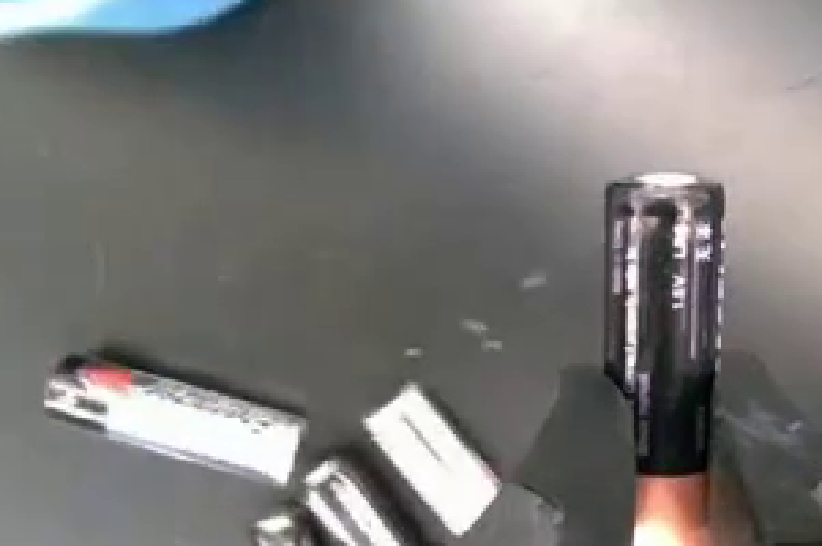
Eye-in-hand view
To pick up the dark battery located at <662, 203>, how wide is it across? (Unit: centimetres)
About 1.2 cm

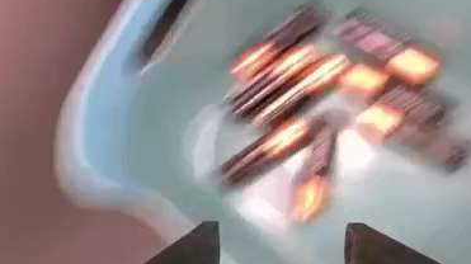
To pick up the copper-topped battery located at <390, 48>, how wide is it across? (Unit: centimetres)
About 1.7 cm

